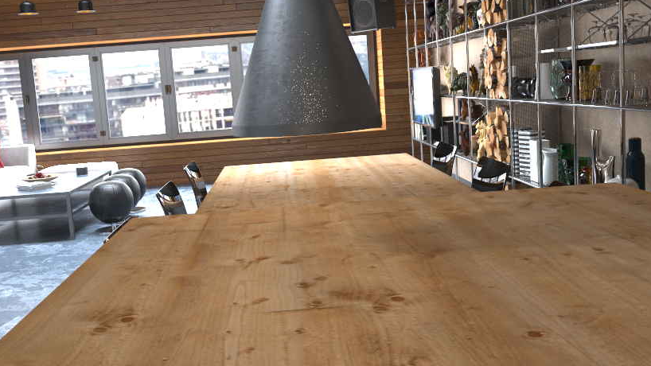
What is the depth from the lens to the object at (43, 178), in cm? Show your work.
Opposite edges: (26, 178), (57, 177)
Real span parallel to the image plane ~ 31.4 cm
Apparent span = sqrt((57 - 26)**2 + (178 - 177)**2) = 31 px
Focal length ~ 710 px
Depth = focal length * real span / apparent span = 710 * 31.4 / 31 = 719.2 cm
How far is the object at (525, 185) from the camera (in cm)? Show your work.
Opposite edges: (505, 185), (547, 185)
Real span parallel to the image plane ~ 31.7 cm
Apparent span = 547 - 505 = 42 px
Depth = focal length * real span / apparent span = 710 * 31.7 / 42 = 535.9 cm
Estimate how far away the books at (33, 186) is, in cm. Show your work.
Opposite edges: (17, 186), (53, 185)
Real span parallel to the image plane ~ 33.8 cm
Apparent span = sqrt((53 - 17)**2 + (186 - 185)**2) = 36 px
Depth = focal length * real span / apparent span = 710 * 33.8 / 36 = 666.6 cm
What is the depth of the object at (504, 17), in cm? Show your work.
Opposite edges: (484, 16), (532, 19)
Real span parallel to the image plane ~ 37.1 cm
Apparent span = sqrt((532 - 484)**2 + (19 - 16)**2) = 48 px
Depth = focal length * real span / apparent span = 710 * 37.1 / 48 = 548.8 cm
